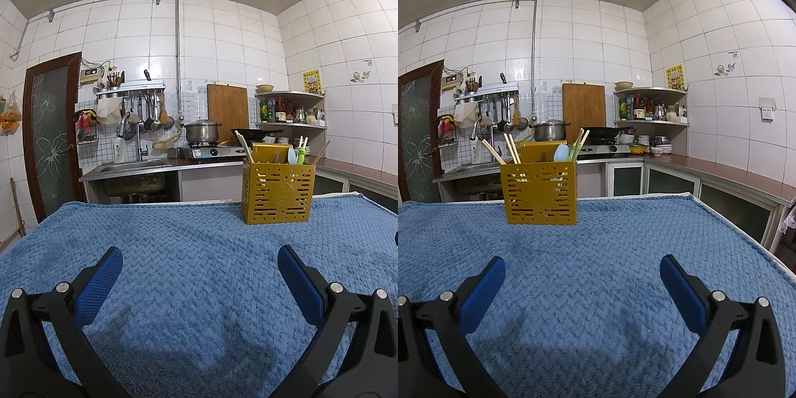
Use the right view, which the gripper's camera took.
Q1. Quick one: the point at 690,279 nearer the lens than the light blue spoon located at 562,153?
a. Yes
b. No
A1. a.

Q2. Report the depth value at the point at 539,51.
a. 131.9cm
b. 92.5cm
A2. a.

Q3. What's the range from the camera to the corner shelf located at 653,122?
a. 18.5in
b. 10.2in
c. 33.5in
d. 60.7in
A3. d.

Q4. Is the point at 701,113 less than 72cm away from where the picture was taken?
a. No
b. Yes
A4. a.

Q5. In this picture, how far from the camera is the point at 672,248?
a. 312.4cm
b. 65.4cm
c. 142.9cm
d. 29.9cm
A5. d.

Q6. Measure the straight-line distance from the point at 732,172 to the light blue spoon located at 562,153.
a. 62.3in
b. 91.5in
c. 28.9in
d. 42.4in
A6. d.

